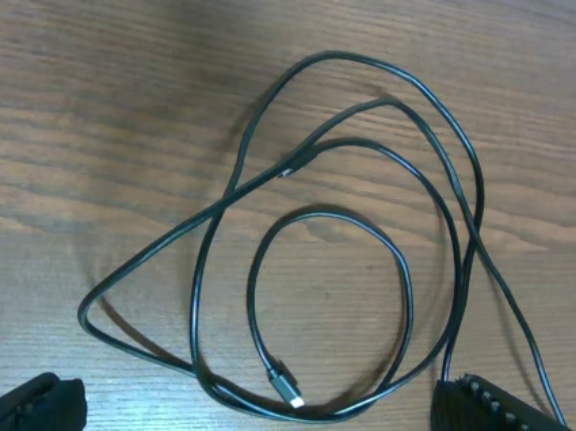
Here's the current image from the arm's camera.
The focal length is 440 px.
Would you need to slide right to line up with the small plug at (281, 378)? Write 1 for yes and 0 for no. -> 1
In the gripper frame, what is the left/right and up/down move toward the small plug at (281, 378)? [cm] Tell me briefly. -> Go 1.2 cm to the right and 12.6 cm down.
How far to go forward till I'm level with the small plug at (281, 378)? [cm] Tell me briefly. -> The small plug at (281, 378): 14.2 cm.
